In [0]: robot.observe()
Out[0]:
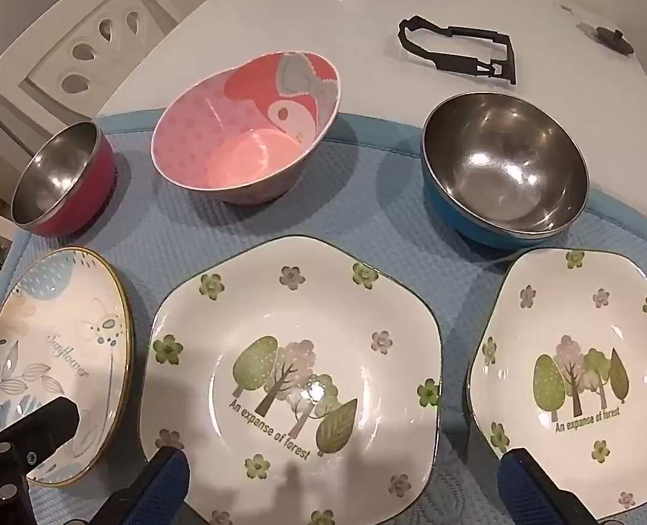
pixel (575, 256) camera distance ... 0.196 m
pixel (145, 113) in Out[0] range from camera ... 0.336 m
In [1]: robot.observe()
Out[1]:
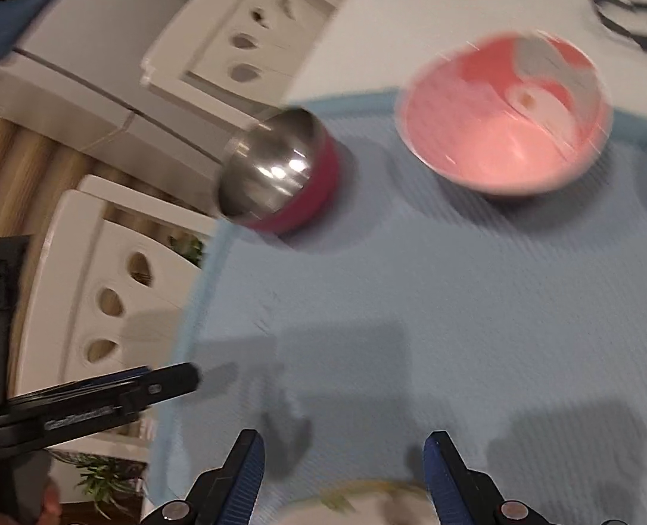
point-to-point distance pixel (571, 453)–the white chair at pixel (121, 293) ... 0.461 m
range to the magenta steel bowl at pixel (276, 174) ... 0.316 m
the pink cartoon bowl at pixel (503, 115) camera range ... 0.237 m
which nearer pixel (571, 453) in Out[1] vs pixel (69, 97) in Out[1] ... pixel (571, 453) in Out[1]
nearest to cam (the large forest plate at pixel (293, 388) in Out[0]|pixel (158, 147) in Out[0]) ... the large forest plate at pixel (293, 388) in Out[0]
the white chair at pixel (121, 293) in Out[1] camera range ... 0.393 m
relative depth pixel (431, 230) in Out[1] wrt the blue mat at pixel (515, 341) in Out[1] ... 0.054 m
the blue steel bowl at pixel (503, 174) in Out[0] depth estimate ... 0.233 m
